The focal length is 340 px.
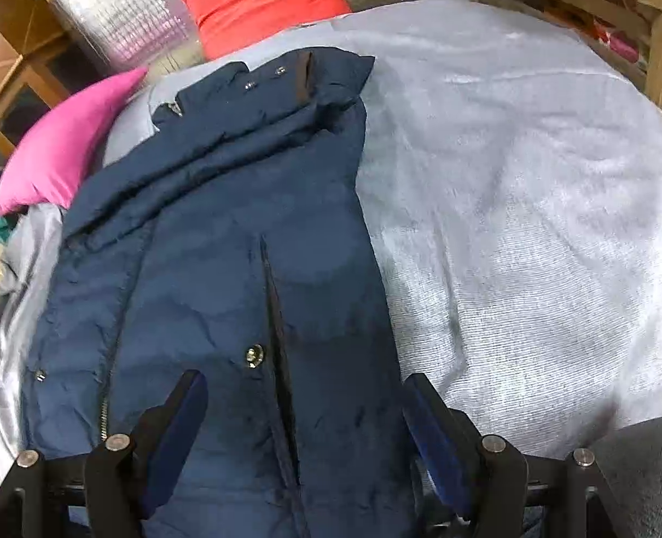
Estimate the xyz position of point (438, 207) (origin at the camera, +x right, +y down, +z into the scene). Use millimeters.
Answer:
(71, -41, 212)

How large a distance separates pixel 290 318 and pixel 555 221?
0.574 ft

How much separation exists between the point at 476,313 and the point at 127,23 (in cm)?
123.6

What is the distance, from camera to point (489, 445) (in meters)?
0.071

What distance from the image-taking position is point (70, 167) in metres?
0.502

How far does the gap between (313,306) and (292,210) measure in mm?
77

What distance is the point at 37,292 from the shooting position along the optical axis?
1.391 ft

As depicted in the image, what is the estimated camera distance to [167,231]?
29.6 cm

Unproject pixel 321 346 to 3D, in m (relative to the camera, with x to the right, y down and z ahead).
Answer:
(-0.005, 0.042, 0.181)

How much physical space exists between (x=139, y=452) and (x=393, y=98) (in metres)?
0.355

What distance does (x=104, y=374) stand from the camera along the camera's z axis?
0.741 feet

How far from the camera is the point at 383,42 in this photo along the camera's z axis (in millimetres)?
413

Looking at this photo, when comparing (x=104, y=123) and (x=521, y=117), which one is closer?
(x=521, y=117)

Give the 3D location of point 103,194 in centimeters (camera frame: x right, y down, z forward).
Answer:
(-28.0, -9.7, 34.4)

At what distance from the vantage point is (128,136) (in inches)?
23.15

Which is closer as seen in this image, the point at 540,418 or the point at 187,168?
the point at 540,418

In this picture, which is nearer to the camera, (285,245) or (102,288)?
(285,245)

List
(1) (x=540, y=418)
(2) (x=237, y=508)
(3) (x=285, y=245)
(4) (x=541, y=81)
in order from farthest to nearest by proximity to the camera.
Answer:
(4) (x=541, y=81) → (3) (x=285, y=245) → (2) (x=237, y=508) → (1) (x=540, y=418)

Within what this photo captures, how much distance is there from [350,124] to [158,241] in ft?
0.682

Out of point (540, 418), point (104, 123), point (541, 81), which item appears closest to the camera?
point (540, 418)

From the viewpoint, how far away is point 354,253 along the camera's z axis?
198 mm

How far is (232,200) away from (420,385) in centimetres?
22.9

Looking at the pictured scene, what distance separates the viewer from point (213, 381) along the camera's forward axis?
0.630ft
